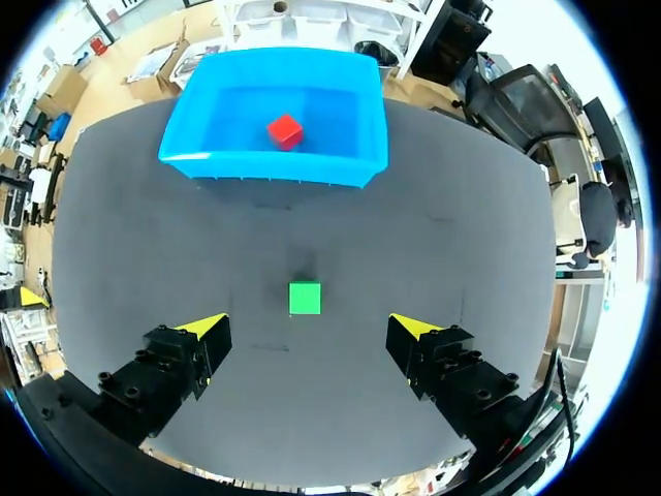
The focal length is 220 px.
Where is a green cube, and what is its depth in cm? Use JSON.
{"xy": [304, 298], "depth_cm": 20.0}
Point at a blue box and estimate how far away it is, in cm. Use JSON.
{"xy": [274, 167], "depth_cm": 20.1}
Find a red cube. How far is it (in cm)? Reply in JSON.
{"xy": [286, 130], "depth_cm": 21.2}
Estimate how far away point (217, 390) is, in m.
0.210
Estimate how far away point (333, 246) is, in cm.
23.5
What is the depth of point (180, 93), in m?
0.933
